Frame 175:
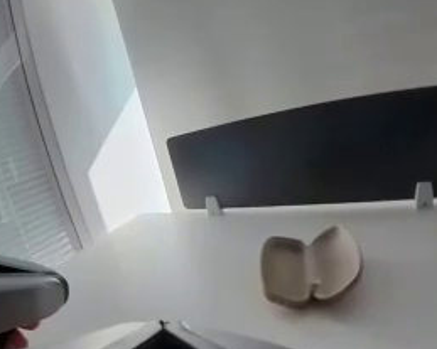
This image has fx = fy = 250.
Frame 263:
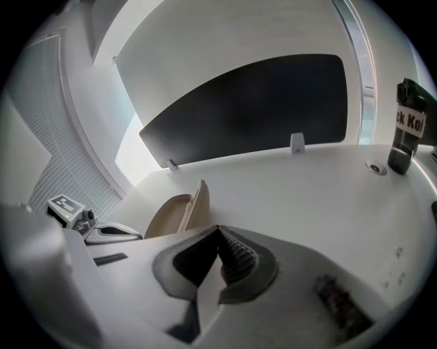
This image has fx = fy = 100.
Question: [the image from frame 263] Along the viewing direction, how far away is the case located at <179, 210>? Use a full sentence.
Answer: The camera sees the case located at <179, 210> at a depth of 21.9cm.

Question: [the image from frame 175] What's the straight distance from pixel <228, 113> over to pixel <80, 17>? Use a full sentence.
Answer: From pixel <228, 113> to pixel <80, 17> it is 65.6cm.

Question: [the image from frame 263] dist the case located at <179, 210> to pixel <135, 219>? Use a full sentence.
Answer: The distance from the case located at <179, 210> to pixel <135, 219> is 23.4cm.

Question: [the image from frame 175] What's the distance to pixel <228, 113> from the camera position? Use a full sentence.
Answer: Pixel <228, 113> sits 83.0cm from the camera.

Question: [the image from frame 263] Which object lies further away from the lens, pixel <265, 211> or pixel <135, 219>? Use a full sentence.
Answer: Measured from the camera, the farther of pixel <265, 211> and pixel <135, 219> is pixel <135, 219>.

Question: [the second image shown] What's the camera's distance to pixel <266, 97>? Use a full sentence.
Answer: In camera coordinates, pixel <266, 97> has a depth of 20.3cm.

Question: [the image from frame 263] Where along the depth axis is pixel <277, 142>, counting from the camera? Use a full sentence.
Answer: From the look of it, pixel <277, 142> is 26.4cm from the camera.

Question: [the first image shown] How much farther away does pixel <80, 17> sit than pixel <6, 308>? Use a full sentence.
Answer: With pixel <6, 308> set to zero depth, pixel <80, 17> sits at 67.3cm.

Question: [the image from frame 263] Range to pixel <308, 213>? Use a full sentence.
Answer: Looking through the camera, pixel <308, 213> is about 12.8cm away.

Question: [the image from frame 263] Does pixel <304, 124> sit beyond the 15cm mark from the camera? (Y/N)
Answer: Y

